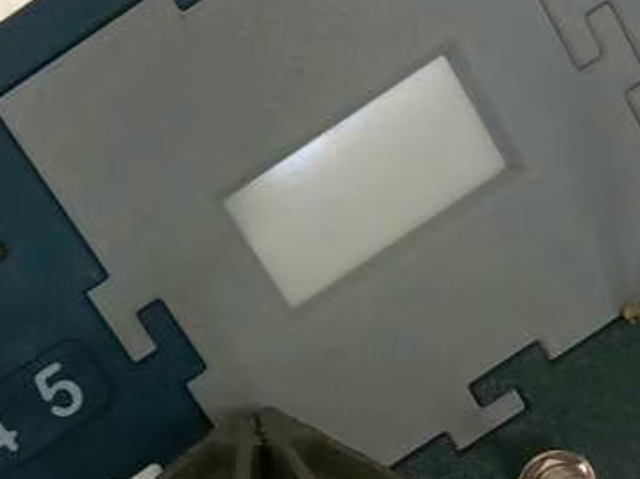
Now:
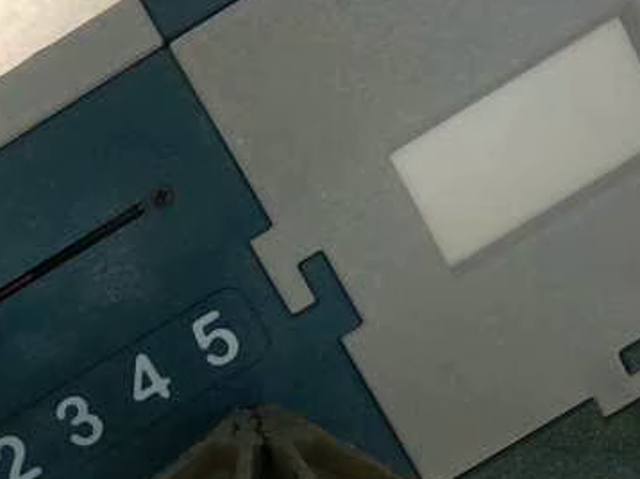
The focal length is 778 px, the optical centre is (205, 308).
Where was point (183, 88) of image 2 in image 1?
[9, 145]
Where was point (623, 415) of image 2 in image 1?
[477, 448]
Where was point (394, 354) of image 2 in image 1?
[241, 398]
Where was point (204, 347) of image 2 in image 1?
[49, 399]
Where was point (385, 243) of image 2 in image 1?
[223, 289]
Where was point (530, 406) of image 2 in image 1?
[382, 443]
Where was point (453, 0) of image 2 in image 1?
[274, 47]
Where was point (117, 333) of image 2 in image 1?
out of view
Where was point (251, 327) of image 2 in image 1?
[94, 378]
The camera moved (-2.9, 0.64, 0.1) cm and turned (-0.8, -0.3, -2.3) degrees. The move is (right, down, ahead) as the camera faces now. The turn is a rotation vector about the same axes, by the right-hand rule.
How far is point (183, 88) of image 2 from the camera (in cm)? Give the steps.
Same point in image 1: (9, 145)
Lens distortion: small
Without the rotation = (9, 145) rotated by (0.8, 0.3, 2.3) degrees = (20, 126)
Disparity in x = 20 - 183 = -163 px
Pixels from centre = 20 - 205 = -185 px
Depth = (focal length * move right - pixels from centre * move ahead) / disparity = (778 * (-2.9) - (-185) * 0.1) / (-163) = (-2256.2 - (-18.5)) / (-163) = -2237.7 / (-163) = 13.7 cm
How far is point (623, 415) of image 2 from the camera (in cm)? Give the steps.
Same point in image 1: (477, 448)
Lens distortion: small
Without the rotation = (477, 448) rotated by (0.8, 0.3, 2.3) degrees = (475, 448)
Disparity in x = 475 - 623 = -148 px
Pixels from centre = 475 - 205 = 270 px
Depth = (focal length * move right - pixels from centre * move ahead) / disparity = (778 * (-2.9) - 270 * 0.1) / (-148) = (-2256.2 - 27) / (-148) = -2283.2 / (-148) = 15.4 cm
